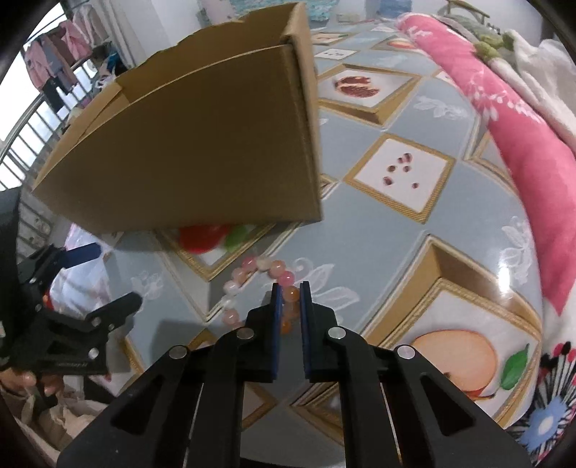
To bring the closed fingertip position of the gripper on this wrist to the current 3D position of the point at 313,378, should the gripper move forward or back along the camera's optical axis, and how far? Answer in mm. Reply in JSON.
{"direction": "back", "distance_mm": 64}

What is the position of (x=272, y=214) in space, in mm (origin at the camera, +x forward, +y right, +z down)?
(149, -13, -16)

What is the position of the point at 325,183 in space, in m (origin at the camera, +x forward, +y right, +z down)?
(0.167, 0.026, -0.042)

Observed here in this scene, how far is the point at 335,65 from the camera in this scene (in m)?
0.256

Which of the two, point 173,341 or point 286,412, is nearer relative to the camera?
point 286,412

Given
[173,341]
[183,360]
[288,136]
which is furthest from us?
[173,341]

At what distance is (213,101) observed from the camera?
0.070 m

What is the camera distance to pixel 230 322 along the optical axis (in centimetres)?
14.1

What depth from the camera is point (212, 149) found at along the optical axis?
0.309 feet

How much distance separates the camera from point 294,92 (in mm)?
67

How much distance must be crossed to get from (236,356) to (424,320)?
107mm

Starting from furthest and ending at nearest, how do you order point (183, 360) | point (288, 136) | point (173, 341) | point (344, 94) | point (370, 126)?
point (344, 94) → point (370, 126) → point (173, 341) → point (288, 136) → point (183, 360)

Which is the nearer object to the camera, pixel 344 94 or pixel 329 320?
pixel 329 320

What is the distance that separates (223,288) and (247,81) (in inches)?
5.19

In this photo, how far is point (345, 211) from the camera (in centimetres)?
15.3

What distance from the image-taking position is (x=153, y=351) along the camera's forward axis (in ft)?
0.464

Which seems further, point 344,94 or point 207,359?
point 344,94

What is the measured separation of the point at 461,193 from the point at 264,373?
0.172m

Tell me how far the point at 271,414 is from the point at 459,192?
20.4 cm

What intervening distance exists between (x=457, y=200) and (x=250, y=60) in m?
0.159

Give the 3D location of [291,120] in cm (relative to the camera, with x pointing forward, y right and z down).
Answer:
(7.9, 0.0, -4.6)

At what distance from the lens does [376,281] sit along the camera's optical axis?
12.8 cm

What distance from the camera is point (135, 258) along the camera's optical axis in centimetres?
18.4

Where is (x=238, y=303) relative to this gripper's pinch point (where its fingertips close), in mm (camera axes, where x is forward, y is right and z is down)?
(16, -38, 9)

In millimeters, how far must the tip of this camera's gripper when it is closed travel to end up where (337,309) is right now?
28

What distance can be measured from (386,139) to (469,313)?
15.2 centimetres

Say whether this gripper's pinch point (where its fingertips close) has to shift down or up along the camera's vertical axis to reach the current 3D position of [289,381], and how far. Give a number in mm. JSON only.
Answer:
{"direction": "down", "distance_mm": 52}
